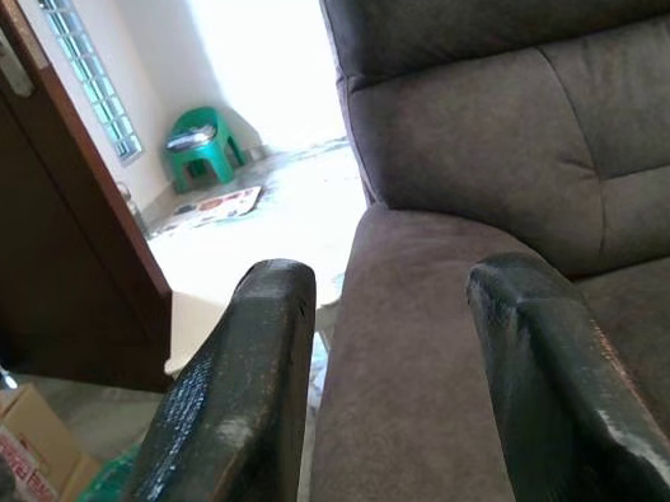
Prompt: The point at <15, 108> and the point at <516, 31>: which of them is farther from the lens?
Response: point at <15, 108>

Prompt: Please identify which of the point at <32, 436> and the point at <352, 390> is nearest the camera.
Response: point at <352, 390>

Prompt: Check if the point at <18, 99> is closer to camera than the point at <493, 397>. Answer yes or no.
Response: no

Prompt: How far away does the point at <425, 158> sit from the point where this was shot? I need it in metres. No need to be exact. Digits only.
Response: 0.70

